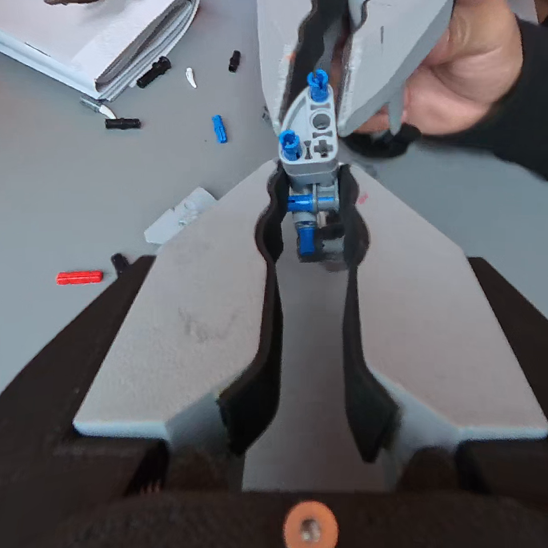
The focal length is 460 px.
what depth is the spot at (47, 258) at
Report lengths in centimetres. Close to 19.5 centimetres.
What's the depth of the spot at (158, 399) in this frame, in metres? It's about 0.073 metres away.
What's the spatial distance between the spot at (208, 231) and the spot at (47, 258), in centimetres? Approximately 11.9 centimetres.
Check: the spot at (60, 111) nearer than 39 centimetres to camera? yes
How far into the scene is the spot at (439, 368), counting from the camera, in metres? Depth: 0.073 metres.
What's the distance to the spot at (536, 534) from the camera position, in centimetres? Somewhere near 5.2 centimetres.
